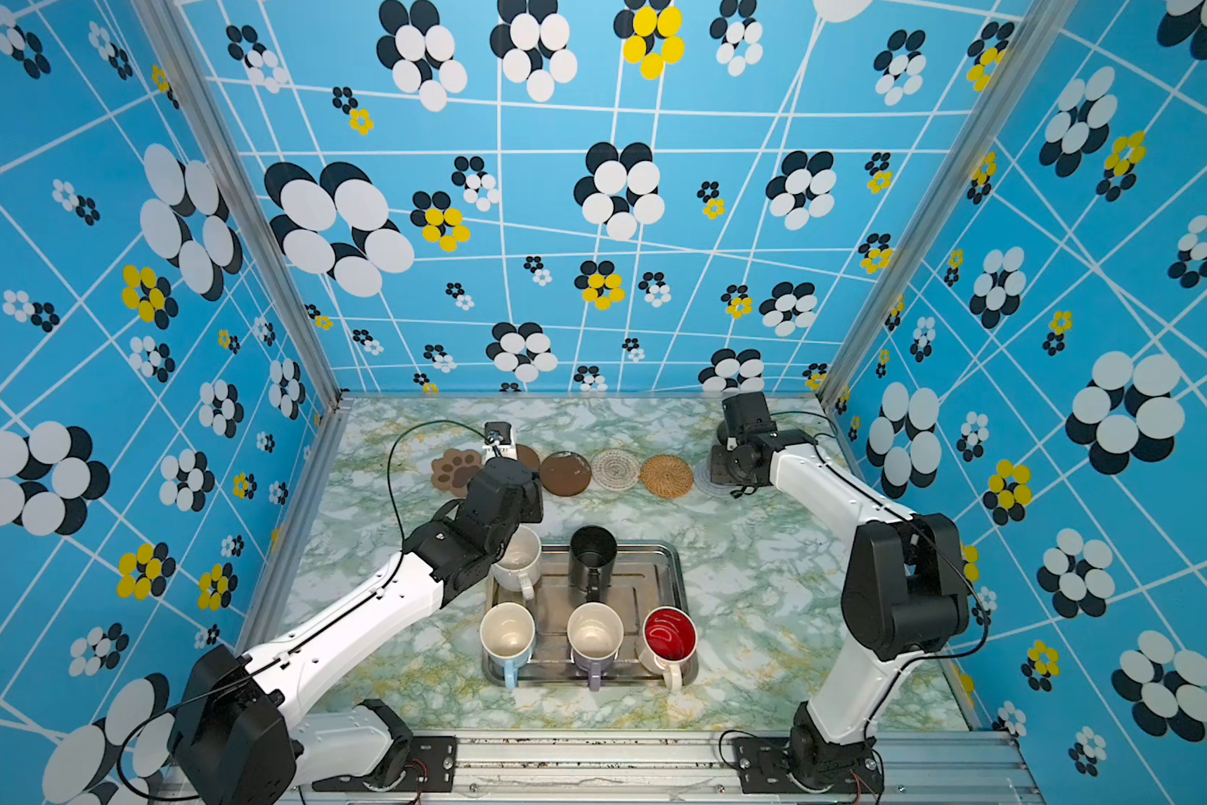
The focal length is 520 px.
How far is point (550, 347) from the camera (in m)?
1.179
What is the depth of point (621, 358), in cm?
120.2
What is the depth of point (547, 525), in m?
1.020
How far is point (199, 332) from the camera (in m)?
0.822
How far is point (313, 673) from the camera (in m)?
0.436
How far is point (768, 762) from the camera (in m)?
0.746
